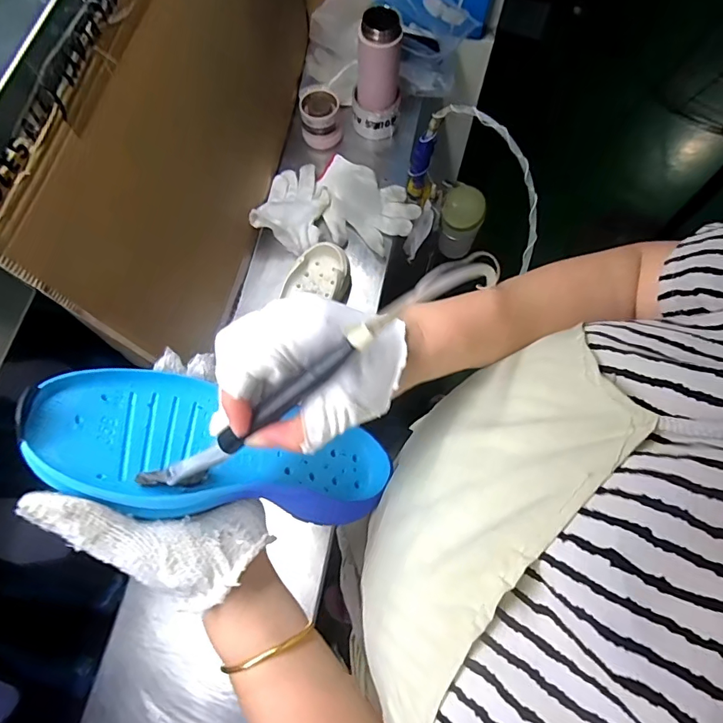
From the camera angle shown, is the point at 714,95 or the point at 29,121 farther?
the point at 714,95

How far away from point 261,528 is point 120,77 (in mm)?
681

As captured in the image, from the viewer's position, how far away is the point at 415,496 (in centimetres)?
27.8

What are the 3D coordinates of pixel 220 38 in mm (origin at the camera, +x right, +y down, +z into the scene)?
(-195, -447, 637)

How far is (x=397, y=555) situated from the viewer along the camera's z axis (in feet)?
0.83

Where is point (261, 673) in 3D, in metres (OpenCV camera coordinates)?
(-0.059, 0.185, 0.273)

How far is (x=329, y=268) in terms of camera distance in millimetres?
693

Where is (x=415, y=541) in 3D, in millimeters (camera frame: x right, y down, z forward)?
(29, 96, 246)

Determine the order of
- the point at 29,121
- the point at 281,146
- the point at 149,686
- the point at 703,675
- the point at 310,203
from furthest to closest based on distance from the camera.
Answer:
the point at 281,146, the point at 310,203, the point at 149,686, the point at 29,121, the point at 703,675

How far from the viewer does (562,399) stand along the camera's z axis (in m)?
0.24

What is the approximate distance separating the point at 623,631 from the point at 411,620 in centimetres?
9.8

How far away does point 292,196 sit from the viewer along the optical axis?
0.76 m

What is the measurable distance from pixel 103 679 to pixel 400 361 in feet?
1.86

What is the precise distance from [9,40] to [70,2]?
5.7cm

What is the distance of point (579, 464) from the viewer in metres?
0.21

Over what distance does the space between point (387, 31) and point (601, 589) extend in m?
0.74

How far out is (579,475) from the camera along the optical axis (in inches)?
7.96

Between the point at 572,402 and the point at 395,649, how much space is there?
14.8cm

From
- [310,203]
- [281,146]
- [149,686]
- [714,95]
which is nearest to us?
[149,686]

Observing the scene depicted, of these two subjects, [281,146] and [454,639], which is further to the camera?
[281,146]

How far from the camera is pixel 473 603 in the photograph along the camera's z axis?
0.20 metres

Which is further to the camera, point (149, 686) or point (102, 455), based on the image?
point (149, 686)

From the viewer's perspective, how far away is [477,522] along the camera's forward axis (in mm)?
223
